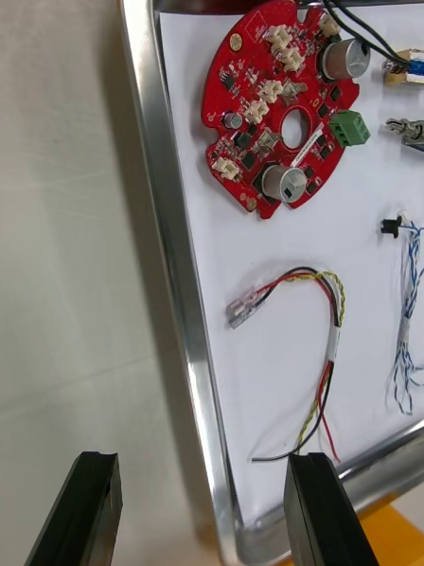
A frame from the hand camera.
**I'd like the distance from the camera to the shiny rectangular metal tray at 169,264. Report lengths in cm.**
15.8 centimeters

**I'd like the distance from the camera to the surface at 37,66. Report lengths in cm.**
14.0 centimeters

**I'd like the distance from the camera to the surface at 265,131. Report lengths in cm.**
17.4 centimeters

